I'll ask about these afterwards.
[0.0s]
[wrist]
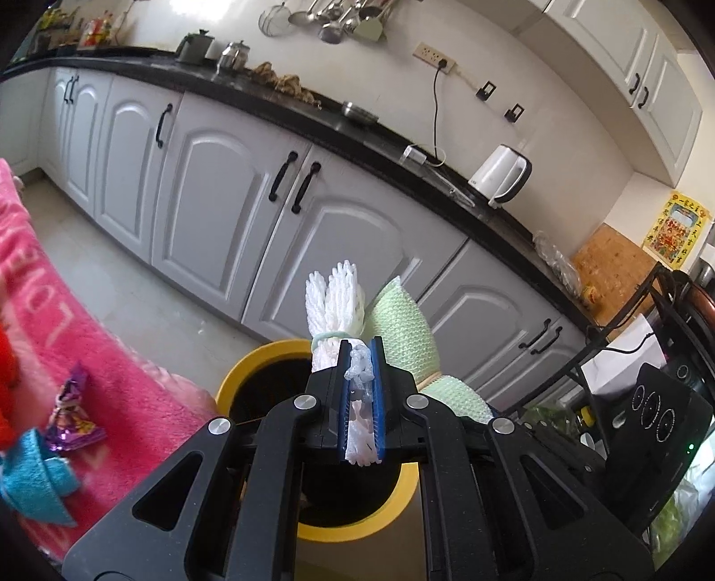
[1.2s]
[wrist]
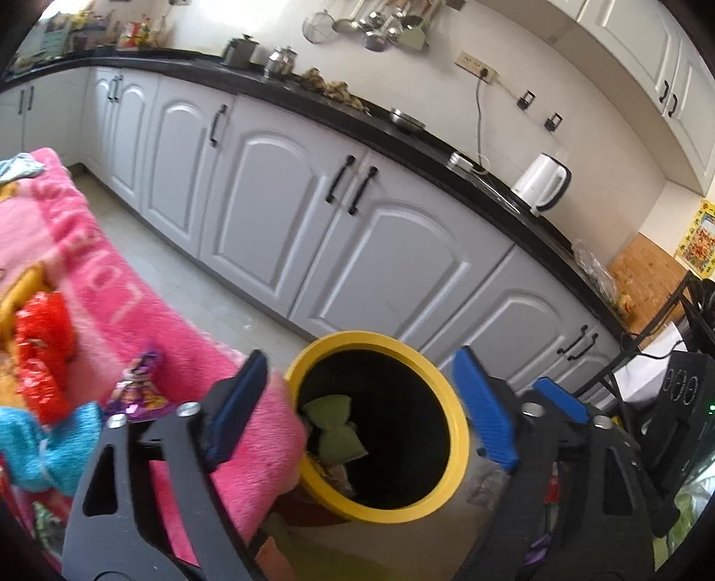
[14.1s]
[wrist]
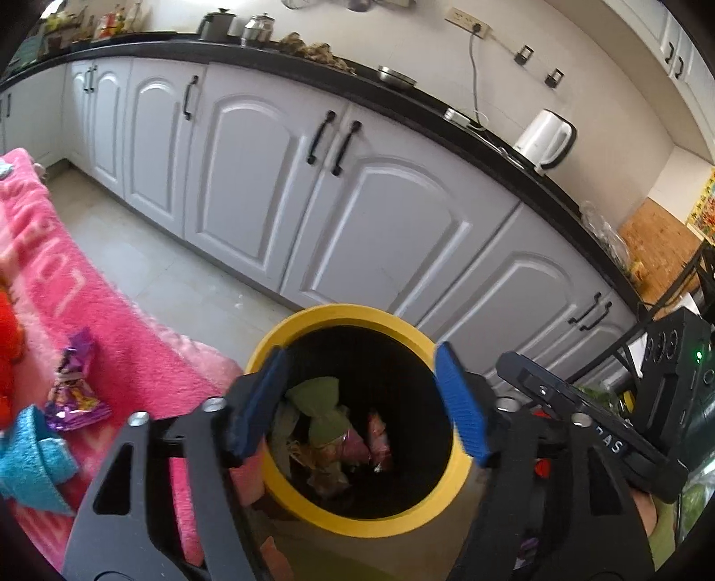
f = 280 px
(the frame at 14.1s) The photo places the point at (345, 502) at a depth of 14.0 inches.
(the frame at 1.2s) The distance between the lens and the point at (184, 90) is 22.3 inches.
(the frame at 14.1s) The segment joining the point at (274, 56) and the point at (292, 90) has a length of 3.7 inches.
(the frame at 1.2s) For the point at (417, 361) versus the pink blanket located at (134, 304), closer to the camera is the pink blanket located at (134, 304).
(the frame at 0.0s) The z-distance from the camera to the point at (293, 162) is 21.5 inches.
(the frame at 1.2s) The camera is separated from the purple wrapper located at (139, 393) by 5.7 inches.
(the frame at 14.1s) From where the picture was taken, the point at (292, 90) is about 18.2 inches away.
